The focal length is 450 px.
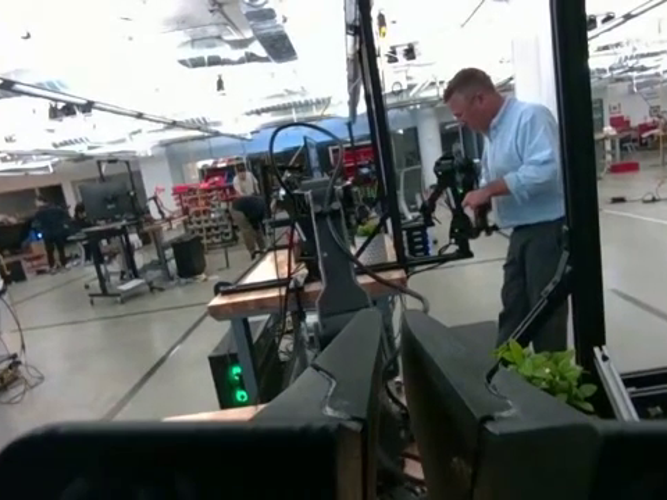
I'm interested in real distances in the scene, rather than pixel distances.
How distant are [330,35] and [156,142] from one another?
2318mm

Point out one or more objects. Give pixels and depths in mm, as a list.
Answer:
- person [519,195]: 1589 mm

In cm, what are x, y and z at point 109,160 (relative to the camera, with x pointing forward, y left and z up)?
(521.3, 253.5, 101.3)

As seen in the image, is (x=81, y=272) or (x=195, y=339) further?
(x=81, y=272)

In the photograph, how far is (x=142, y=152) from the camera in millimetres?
5330

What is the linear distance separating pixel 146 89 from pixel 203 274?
218.8cm

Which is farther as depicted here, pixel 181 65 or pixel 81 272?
pixel 81 272

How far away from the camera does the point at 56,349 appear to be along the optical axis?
13.215 ft

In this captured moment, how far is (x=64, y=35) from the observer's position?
13.485 ft

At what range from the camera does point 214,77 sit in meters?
4.960

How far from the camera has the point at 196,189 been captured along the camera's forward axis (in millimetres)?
5329

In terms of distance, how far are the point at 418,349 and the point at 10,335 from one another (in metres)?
5.302

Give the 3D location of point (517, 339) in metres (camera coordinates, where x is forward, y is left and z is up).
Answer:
(0.632, -0.265, -0.129)

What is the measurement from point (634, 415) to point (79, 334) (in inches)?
183.95

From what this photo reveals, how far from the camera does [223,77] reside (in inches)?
195.49

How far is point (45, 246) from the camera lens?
5370 millimetres

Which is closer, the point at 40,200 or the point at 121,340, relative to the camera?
the point at 121,340

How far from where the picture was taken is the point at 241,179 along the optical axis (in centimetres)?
531.3
